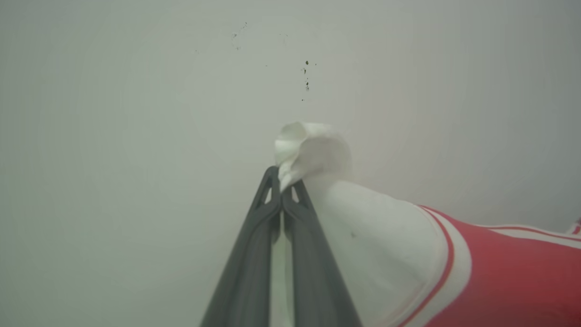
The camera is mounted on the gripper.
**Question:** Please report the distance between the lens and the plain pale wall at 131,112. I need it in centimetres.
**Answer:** around 34.9 centimetres

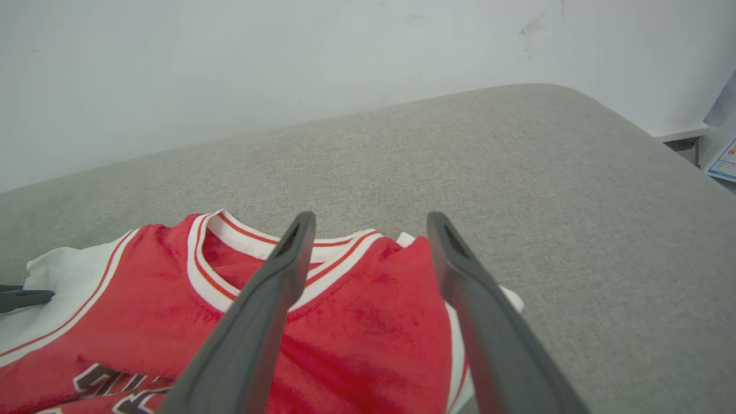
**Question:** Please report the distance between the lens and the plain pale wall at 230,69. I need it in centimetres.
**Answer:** around 48.8 centimetres

